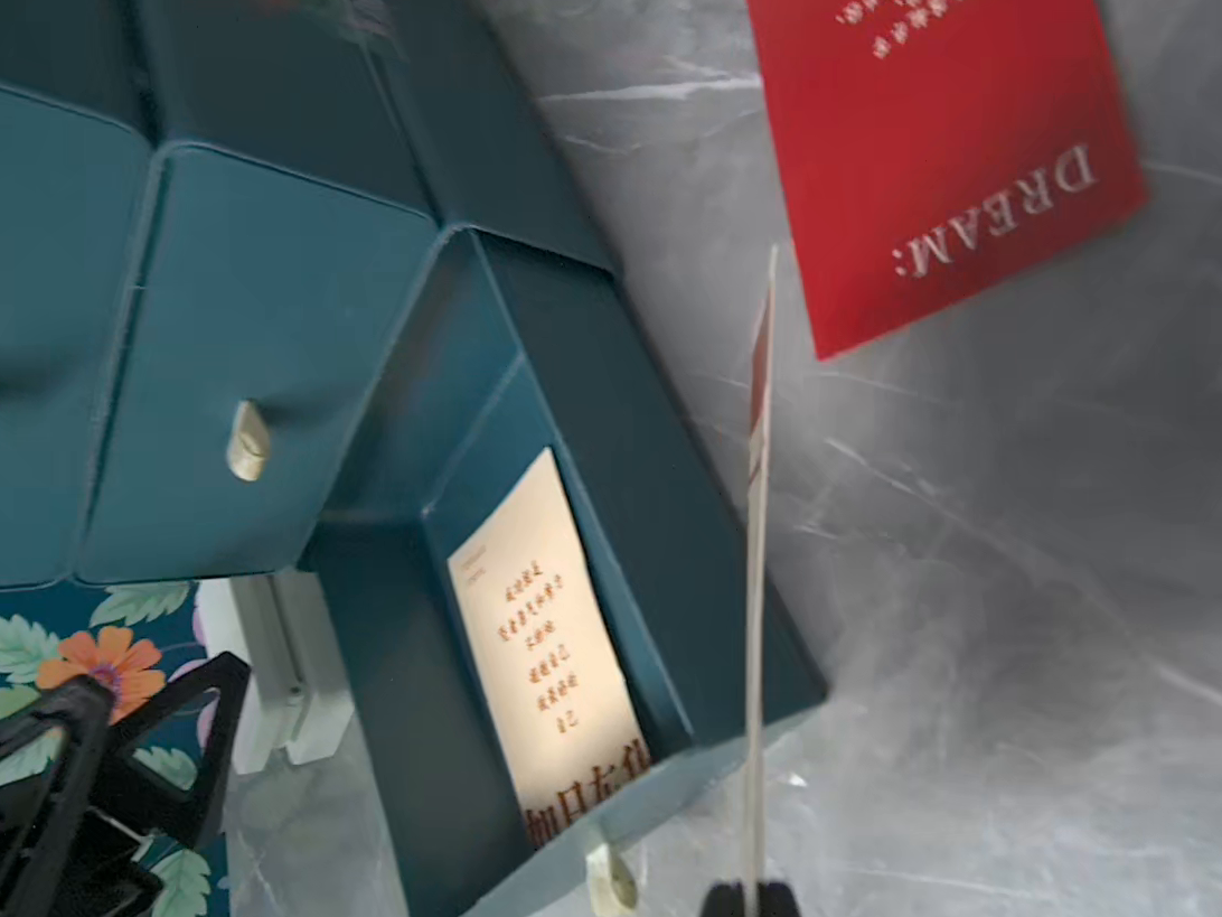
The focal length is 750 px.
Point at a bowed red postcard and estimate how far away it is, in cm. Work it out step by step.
Position in the image: (922, 2)
Opposite edges: (770, 121), (1104, 34)
Size in the image = √((1104 − 770)² + (121 − 34)²) = 345 px
True size ≈ 10.3 cm
Distance from the camera = focal length × true size / size in the image = 750 × 10.3 / 345 = 22.4 cm
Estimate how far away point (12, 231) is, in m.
0.186
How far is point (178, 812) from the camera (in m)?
0.333
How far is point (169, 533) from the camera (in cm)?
28.8
